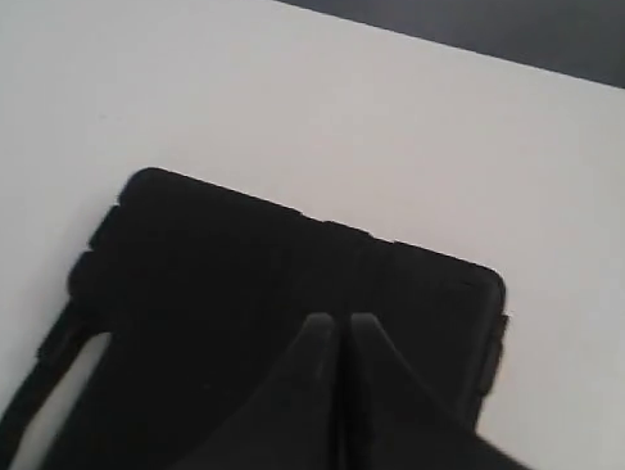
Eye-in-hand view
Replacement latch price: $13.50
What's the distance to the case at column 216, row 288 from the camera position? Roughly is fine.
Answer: 12 inches
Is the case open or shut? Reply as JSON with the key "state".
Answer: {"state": "shut"}
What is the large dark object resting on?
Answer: a pale, flat surface
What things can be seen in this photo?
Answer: A black case with a handle on a pale surface, with dark gripper fingers at the bottom edge.
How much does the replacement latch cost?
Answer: $13.50
